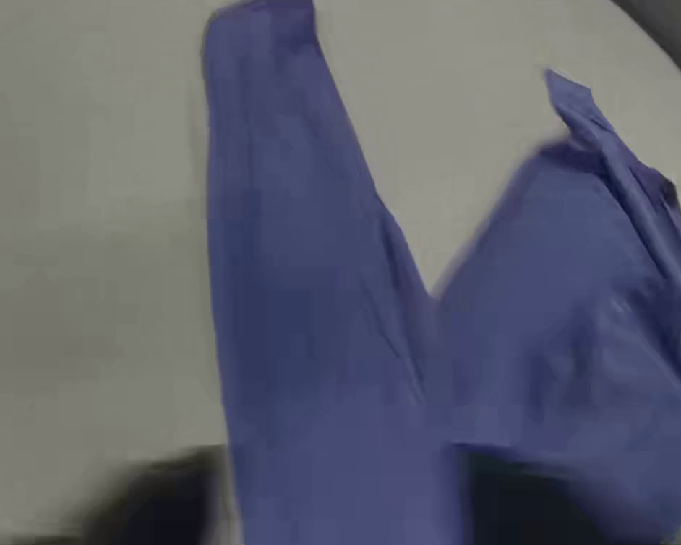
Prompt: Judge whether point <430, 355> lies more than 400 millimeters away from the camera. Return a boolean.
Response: false

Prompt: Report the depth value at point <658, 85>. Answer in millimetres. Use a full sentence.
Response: Point <658, 85> has a depth from the camera of 681 millimeters.

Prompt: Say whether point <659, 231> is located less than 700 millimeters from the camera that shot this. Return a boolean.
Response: true

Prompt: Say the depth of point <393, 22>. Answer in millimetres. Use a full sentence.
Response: The camera sees point <393, 22> at a depth of 434 millimeters.

